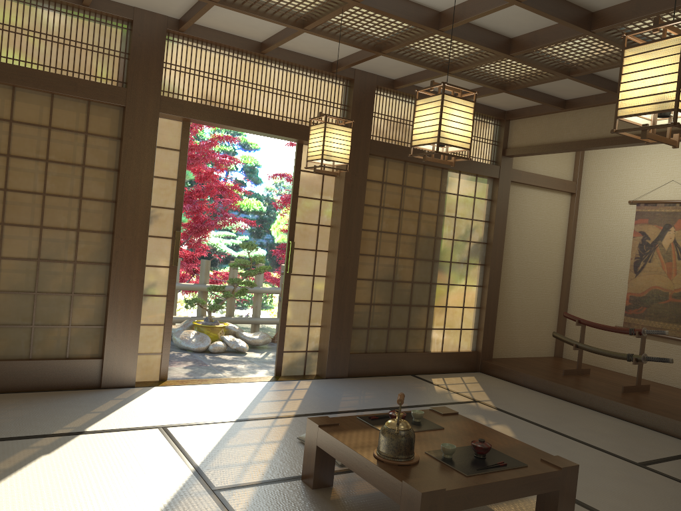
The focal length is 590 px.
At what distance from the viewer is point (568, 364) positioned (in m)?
7.07

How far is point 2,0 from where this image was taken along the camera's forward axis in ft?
13.8

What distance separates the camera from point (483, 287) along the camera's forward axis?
22.3 ft

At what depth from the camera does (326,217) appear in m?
5.83

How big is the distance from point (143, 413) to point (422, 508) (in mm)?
2434

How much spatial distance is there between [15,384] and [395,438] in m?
3.14

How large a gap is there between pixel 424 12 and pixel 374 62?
1287mm

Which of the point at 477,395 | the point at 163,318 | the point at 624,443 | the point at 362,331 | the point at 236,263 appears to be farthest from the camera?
the point at 236,263

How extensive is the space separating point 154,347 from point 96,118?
193 cm

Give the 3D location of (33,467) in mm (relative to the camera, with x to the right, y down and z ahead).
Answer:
(-1609, 1110, 3092)

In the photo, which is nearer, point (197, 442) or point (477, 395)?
point (197, 442)

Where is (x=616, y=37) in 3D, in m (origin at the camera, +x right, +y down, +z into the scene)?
(1.93, -1.52, 4.11)

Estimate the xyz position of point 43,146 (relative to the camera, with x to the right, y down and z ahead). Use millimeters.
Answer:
(-2218, -817, 4406)

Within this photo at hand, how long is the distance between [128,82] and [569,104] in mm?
4216

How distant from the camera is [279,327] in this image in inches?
222

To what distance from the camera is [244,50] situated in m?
5.10

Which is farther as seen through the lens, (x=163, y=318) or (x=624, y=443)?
(x=163, y=318)

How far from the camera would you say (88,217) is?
4.60 m

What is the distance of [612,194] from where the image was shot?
7.08 m

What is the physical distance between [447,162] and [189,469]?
7.14ft

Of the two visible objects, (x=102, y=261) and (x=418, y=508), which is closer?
(x=418, y=508)

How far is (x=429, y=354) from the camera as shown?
21.1 feet

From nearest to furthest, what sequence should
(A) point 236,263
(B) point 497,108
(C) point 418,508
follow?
(C) point 418,508, (B) point 497,108, (A) point 236,263
